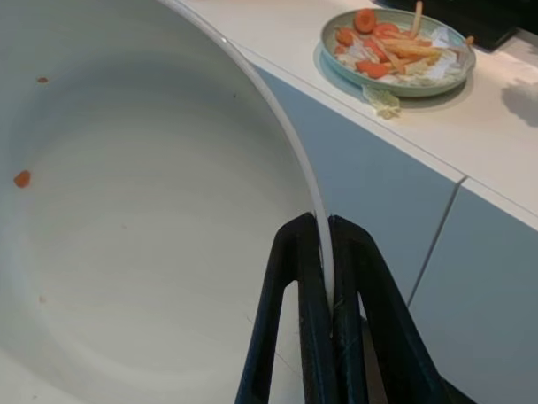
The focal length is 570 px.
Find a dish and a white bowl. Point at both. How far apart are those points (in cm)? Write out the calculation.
Dish: at (430, 77), depth ~ 68.5 cm
White bowl: at (49, 301), depth ~ 17.9 cm
Gap across the image ~ 34.5 cm
Depth gap = 68.5 - 17.9 = 50.6 cm
Straight-line distance = sqrt(gap across the image**2 + depth gap**2) = sqrt(34.5**2 + 50.6**2) = 61.2 cm
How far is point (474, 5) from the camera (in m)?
0.811
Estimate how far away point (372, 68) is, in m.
0.692
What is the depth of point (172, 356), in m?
0.181
